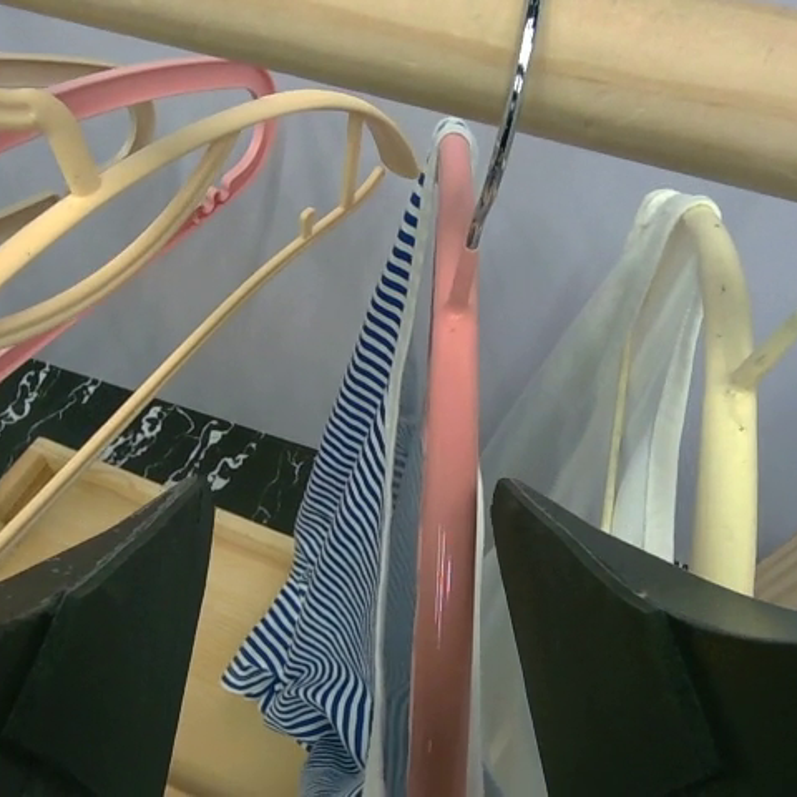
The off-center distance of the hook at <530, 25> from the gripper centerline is 3.1 cm right.
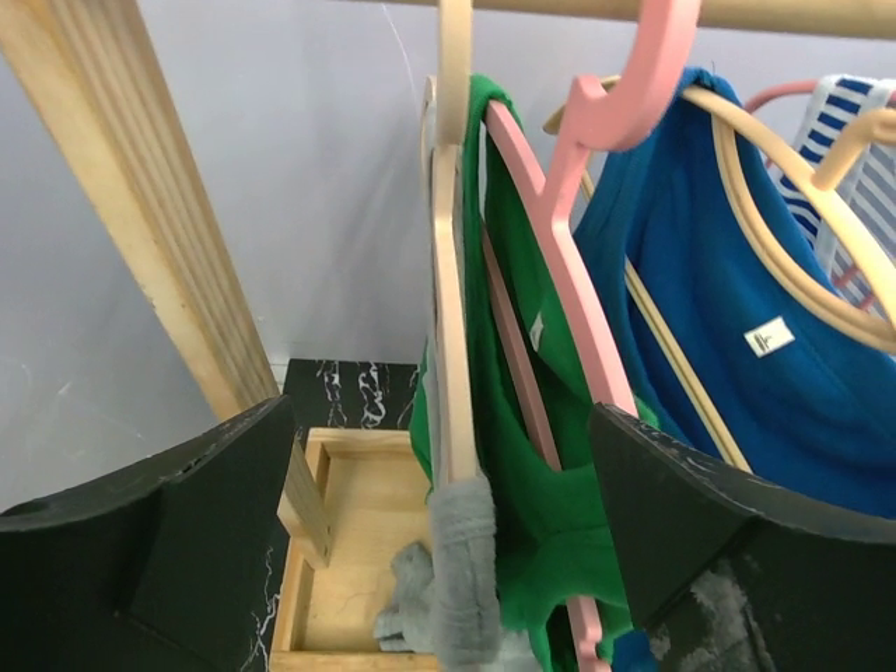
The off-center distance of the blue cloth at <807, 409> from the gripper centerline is 15.0 cm right.
